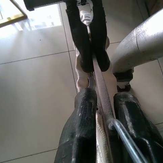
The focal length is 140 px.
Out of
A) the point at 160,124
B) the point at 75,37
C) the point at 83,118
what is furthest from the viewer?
the point at 160,124

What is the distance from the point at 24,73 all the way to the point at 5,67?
12.7cm

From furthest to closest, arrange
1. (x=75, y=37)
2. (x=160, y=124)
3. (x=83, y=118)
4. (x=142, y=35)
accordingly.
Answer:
1. (x=160, y=124)
2. (x=142, y=35)
3. (x=75, y=37)
4. (x=83, y=118)

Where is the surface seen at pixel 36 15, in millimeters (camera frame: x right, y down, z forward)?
(-309, -450, 968)

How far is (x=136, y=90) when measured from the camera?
827 millimetres

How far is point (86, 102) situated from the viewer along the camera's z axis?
73 mm

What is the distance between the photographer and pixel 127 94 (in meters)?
0.080

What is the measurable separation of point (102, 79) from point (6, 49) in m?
0.975

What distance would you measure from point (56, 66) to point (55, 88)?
0.459 feet

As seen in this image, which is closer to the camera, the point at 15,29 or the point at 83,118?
the point at 83,118

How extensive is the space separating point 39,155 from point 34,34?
0.742 m

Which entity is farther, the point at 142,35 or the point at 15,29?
the point at 15,29

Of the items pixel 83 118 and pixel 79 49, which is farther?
pixel 79 49

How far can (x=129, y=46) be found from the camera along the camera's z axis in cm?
34.3

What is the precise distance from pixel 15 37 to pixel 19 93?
0.374 m

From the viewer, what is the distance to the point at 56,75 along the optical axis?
87.2cm

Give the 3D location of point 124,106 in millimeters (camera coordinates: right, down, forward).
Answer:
(22, 13, 70)

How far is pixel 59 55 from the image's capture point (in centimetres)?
89.7

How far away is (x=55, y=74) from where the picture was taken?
875mm

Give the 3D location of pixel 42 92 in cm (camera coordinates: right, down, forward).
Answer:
(-23.5, 7.0, 86.1)

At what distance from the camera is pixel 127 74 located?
0.477m

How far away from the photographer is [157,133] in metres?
0.058
